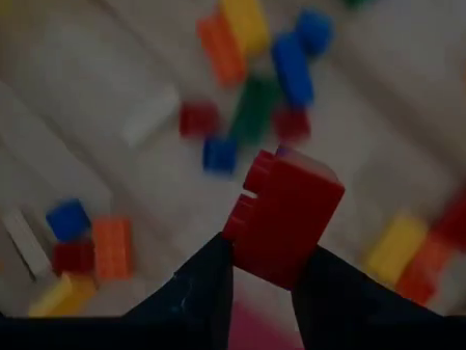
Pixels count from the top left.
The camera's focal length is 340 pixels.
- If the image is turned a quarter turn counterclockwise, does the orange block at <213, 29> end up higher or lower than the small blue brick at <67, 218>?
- Higher
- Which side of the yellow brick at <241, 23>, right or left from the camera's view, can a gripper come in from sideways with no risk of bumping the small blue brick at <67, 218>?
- Right
